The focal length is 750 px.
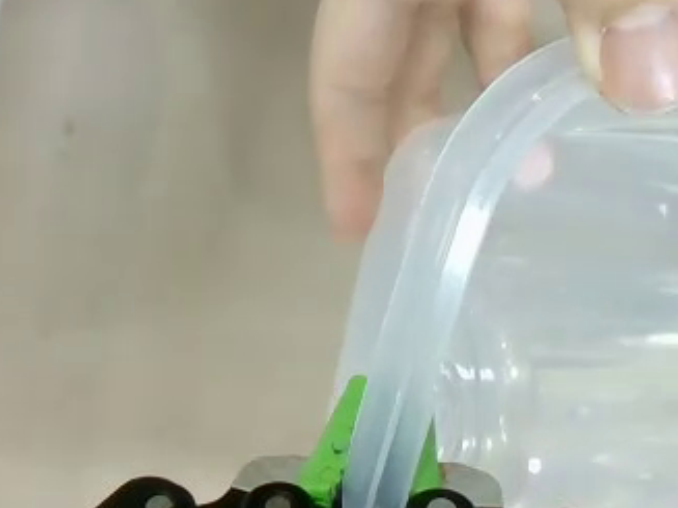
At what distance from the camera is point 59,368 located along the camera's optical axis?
1.063ft

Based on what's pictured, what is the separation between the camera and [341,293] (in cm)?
34.3

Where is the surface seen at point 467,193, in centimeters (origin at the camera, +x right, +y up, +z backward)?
(2.1, 1.0, -12.4)

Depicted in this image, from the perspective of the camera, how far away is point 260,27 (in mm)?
310

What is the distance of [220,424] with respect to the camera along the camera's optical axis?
0.34 m

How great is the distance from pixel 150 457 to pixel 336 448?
241 mm

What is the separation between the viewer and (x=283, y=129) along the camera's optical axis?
0.32 m

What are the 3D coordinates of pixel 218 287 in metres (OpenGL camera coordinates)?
(-0.053, -0.015, -0.331)

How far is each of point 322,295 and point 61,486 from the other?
0.16 meters

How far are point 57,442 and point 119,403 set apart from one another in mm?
38

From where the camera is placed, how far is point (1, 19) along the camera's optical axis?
11.26 inches

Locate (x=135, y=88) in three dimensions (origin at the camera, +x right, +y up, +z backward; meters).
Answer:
(-0.086, 0.070, -0.305)

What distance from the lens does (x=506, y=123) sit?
0.12 m

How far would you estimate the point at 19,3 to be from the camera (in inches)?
11.26

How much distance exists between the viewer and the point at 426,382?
126 mm
